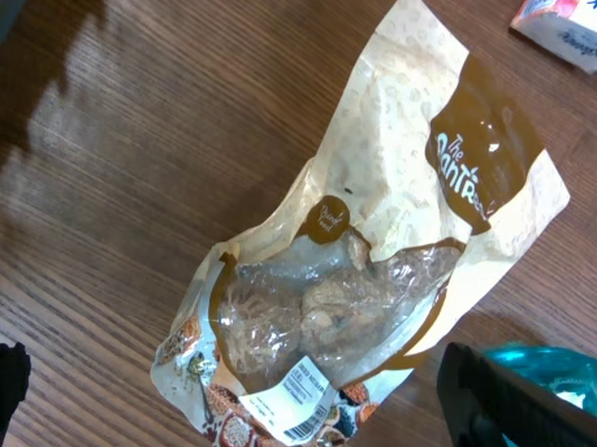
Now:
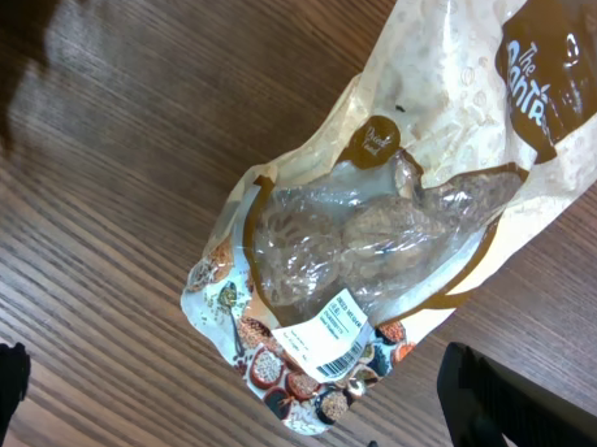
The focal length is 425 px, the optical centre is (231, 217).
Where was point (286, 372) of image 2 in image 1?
[255, 436]
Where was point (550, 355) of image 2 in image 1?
hidden
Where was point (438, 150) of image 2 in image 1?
[383, 228]
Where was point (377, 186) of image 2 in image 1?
[332, 259]
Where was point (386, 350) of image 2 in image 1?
[351, 411]
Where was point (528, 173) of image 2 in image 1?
[466, 244]
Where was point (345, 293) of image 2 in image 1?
[306, 359]
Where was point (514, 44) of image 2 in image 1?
[442, 136]
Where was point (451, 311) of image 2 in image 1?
[410, 370]
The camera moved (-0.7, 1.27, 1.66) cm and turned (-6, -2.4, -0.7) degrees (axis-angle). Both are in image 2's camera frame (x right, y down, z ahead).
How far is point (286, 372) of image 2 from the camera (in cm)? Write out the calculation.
Match in image 1: (255, 436)
Lens distortion: small
Without the rotation = (255, 436) rotated by (6, 2.4, 0.7) degrees = (269, 383)
Disparity in x = 269 - 286 = -17 px
Pixels from centre = 269 - 231 = 38 px
Depth = (focal length * move right - pixels from centre * move ahead) / disparity = (425 * (-0.7) - 38 * 1.66) / (-17) = (-297.5 - 63.08) / (-17) = -360.58 / (-17) = 21.2 cm
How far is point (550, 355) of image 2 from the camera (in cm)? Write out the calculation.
Match in image 1: hidden, so can't triangulate
Estimated depth: about 22.7 cm
